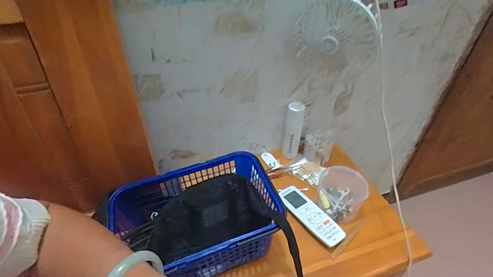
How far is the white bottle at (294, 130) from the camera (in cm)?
67.4
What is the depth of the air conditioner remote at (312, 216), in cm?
57.0
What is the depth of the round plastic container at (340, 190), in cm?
57.8
